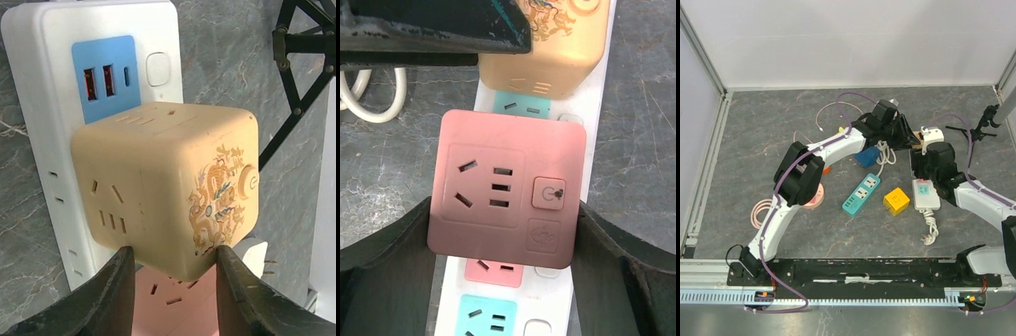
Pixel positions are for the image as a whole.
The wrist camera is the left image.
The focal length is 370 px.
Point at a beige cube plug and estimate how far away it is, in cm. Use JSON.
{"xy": [161, 187], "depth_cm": 12.3}
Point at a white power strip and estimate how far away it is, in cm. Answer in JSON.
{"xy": [36, 103], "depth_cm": 14.8}
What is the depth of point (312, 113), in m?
0.426
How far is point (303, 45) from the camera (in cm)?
29.1
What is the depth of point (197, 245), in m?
0.132
